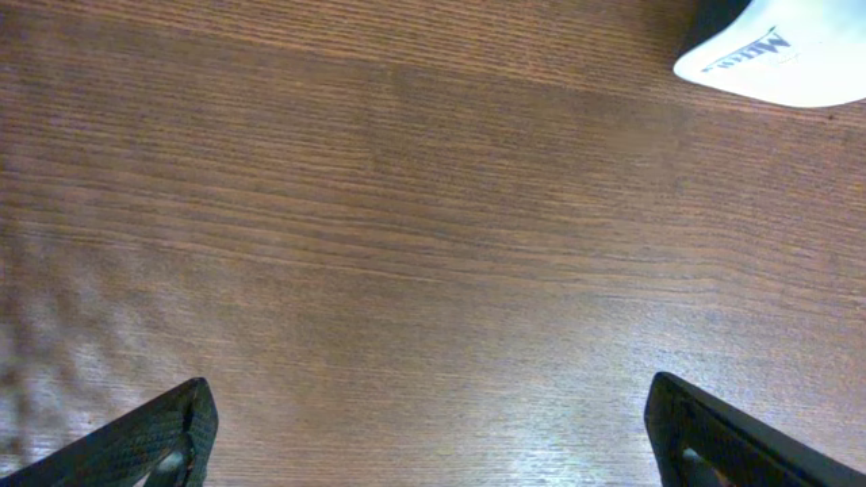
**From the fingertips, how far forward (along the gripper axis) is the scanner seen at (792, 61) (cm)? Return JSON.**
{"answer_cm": 12.8}

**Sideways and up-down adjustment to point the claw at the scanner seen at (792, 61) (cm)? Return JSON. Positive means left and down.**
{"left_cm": -15.1, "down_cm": -6.1}

